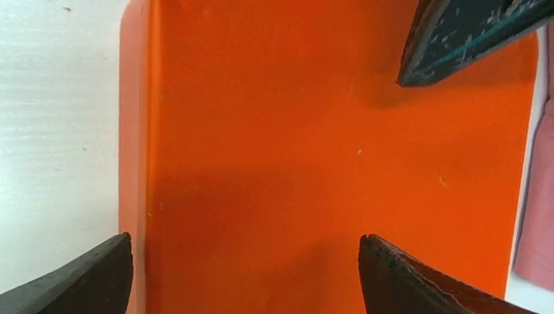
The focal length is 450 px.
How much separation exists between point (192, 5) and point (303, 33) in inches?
1.63

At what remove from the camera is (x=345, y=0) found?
0.17 m

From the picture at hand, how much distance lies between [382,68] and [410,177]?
4.9 cm

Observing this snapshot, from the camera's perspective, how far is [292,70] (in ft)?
0.54

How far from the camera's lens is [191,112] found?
14.8 centimetres

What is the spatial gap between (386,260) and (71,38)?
6.00 inches

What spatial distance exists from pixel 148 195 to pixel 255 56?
6.0 cm

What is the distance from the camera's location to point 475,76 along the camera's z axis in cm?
20.4

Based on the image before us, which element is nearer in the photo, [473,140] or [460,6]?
[460,6]

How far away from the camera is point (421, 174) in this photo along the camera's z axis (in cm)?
19.9

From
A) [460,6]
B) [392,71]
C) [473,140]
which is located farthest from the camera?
[473,140]

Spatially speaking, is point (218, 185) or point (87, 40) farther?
point (87, 40)

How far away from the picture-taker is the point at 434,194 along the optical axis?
0.20 metres

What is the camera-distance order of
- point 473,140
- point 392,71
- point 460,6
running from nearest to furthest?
1. point 460,6
2. point 392,71
3. point 473,140

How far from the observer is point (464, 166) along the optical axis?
0.689ft

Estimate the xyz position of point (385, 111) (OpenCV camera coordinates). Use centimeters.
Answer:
(4.4, -1.8, 18.5)

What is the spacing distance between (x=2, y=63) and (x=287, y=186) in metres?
0.12

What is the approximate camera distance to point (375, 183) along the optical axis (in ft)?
0.62

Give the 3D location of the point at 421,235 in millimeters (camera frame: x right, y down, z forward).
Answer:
(65, 36, 204)

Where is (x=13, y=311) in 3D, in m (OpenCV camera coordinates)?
(-0.049, 0.029, 0.078)

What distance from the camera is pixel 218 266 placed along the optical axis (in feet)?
0.52

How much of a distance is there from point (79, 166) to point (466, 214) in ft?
0.59

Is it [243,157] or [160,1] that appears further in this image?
[243,157]
